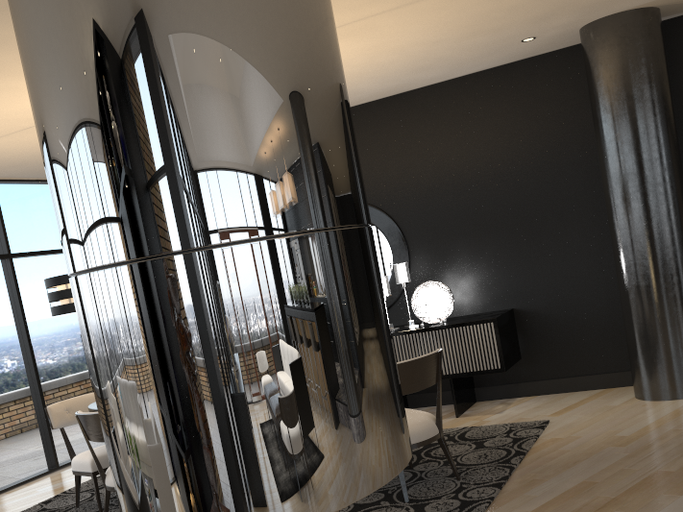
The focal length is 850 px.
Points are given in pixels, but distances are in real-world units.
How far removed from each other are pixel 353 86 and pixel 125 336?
541 centimetres

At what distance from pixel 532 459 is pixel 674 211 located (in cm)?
215

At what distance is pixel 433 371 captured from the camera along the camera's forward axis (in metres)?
4.88

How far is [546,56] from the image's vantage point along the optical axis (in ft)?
22.9

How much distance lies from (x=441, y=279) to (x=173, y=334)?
5.91m

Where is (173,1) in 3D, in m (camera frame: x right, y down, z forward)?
(-0.32, -0.48, 1.68)

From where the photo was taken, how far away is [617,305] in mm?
6846

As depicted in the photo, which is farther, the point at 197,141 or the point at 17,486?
the point at 17,486

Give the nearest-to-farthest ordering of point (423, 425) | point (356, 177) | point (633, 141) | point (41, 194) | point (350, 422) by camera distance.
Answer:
point (350, 422) < point (356, 177) < point (423, 425) < point (633, 141) < point (41, 194)

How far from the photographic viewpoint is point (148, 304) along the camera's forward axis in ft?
5.36

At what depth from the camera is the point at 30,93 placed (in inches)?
69.2

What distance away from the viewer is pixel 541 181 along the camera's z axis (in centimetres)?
703

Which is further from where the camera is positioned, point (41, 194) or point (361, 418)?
point (41, 194)

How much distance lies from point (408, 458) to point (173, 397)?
0.69 m

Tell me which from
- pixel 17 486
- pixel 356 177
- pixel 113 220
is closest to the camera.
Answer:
pixel 113 220

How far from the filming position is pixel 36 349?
25.8 feet

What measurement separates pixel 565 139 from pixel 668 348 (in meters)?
1.89

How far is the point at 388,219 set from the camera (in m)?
7.55

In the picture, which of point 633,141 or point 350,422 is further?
point 633,141

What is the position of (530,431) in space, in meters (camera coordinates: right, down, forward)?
(1.32, 1.22, 5.82)

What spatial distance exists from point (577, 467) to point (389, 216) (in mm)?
3289

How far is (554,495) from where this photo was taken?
4380 millimetres

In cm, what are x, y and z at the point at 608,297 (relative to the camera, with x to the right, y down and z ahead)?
(215, 34, 687)
